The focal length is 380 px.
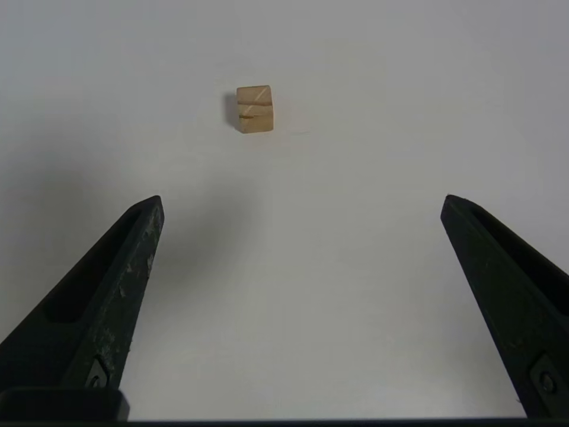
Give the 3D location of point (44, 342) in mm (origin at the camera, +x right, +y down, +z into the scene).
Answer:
(-43, 23, 67)

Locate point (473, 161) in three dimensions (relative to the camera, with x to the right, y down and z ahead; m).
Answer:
(0.143, -0.039, 0.294)

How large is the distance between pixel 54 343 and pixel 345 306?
9.07 inches

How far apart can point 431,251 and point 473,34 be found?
0.179 m

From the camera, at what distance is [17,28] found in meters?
0.307

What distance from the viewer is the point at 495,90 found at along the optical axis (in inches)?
11.94

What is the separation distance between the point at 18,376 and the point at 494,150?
320 millimetres

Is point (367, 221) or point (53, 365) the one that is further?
point (367, 221)

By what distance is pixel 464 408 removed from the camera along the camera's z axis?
268 millimetres

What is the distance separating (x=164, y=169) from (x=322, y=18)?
178mm

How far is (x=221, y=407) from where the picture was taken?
0.265 m

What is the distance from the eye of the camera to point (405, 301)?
27.8cm

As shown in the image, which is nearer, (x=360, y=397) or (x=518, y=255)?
(x=518, y=255)

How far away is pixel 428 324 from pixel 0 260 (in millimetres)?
319

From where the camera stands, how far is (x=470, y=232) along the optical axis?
106 mm

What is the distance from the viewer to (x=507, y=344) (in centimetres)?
9.0

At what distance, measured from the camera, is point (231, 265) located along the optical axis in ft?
0.919

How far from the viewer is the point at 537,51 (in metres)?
0.309

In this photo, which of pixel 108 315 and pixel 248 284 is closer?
pixel 108 315

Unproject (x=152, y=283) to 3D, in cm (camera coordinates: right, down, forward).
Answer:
(-9.7, 5.2, 27.7)

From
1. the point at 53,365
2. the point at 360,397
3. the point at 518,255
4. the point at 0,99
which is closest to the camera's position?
the point at 53,365

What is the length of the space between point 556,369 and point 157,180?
26.6 centimetres

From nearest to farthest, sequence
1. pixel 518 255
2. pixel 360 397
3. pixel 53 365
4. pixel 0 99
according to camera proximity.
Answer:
pixel 53 365 < pixel 518 255 < pixel 360 397 < pixel 0 99
